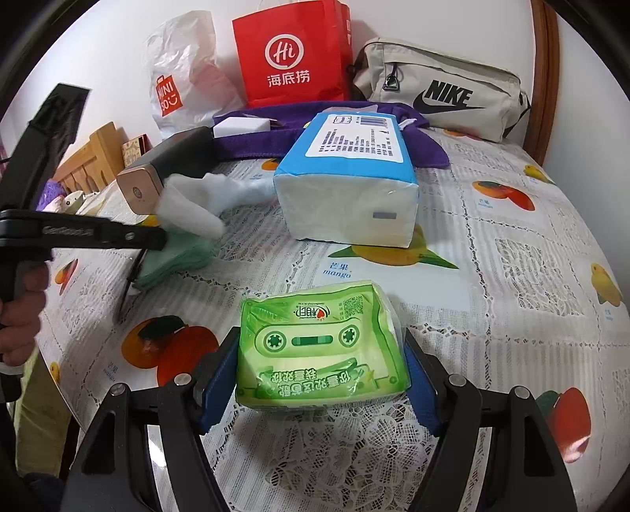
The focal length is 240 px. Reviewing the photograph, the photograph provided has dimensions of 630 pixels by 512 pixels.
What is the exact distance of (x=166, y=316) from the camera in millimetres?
141

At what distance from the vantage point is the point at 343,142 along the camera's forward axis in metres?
0.16

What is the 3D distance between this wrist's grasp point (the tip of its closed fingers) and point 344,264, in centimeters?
4.9

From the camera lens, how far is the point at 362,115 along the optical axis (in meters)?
0.21

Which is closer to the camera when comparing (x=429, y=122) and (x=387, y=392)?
(x=387, y=392)

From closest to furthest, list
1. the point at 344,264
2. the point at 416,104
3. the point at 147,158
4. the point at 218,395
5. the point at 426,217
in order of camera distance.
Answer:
the point at 218,395
the point at 344,264
the point at 426,217
the point at 147,158
the point at 416,104

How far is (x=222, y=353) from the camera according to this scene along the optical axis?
0.292ft

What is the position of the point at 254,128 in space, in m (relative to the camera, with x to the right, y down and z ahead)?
(-0.097, -0.205, 0.305)

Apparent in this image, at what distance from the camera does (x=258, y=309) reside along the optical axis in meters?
0.11

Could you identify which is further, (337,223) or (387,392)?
(337,223)

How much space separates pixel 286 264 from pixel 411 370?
0.343 feet

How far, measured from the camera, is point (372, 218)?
15.0cm

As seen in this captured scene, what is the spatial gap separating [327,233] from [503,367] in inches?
5.63

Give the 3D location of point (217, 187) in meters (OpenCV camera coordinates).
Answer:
(-0.084, -0.066, 0.178)

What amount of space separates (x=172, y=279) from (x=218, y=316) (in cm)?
6.0

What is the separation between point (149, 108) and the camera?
1.869ft

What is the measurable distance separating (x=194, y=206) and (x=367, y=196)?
0.388 ft

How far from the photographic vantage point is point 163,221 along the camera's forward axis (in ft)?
0.47

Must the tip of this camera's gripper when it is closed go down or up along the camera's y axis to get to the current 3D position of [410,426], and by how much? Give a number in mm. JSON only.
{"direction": "down", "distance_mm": 38}

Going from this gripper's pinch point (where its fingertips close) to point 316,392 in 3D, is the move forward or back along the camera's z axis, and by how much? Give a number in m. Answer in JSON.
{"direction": "back", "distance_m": 0.042}

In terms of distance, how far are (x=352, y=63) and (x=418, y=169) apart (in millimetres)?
366

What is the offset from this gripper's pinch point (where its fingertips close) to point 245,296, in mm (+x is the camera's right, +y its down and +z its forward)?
(-48, -18, 18)

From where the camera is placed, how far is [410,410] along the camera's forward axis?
9.6 cm

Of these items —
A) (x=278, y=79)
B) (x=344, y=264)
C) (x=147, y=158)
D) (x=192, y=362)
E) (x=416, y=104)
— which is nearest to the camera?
(x=192, y=362)

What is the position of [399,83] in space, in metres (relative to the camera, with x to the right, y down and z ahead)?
(0.146, -0.342, 0.337)

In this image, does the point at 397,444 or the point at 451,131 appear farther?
the point at 451,131

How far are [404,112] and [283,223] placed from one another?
10.47 inches
